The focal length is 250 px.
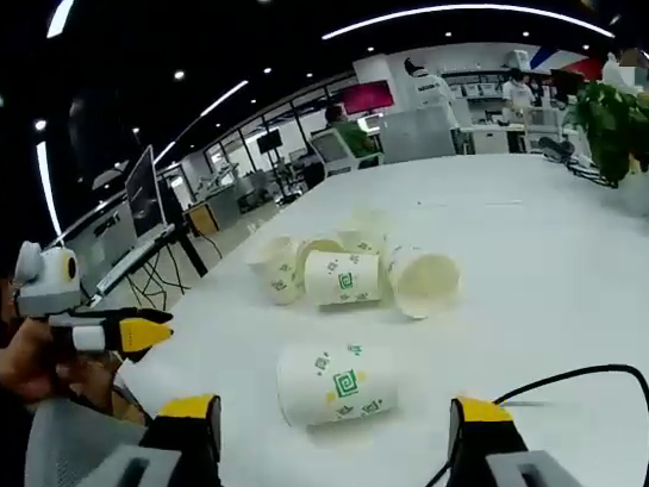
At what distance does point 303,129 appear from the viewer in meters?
5.259

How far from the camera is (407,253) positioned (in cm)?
25.7

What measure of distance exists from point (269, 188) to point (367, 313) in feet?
17.856

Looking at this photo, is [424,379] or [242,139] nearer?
[424,379]

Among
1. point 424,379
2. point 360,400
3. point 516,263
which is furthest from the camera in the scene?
point 516,263

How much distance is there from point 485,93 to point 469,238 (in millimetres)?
4938

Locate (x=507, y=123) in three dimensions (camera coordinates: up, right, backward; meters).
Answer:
(1.559, 2.152, -2.166)

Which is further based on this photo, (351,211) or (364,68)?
(364,68)

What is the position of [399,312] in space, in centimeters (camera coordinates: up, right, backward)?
(-7.8, 8.6, -26.9)

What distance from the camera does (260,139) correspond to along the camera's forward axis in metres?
4.116

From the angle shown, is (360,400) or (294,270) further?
(294,270)

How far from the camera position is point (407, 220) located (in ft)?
1.587

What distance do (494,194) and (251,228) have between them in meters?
3.705

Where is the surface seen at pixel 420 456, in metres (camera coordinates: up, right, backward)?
(-0.150, 0.069, -0.120)

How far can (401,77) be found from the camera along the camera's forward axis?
3.717m

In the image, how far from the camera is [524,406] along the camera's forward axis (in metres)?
0.115

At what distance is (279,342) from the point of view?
11.46 inches

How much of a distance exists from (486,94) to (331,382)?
5250 mm

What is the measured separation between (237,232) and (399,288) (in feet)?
13.168

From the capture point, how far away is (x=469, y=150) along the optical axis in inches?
87.68

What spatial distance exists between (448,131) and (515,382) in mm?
1513

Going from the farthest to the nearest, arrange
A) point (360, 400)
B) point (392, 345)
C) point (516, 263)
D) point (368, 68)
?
point (368, 68) > point (516, 263) > point (392, 345) > point (360, 400)

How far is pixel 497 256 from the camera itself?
0.952ft
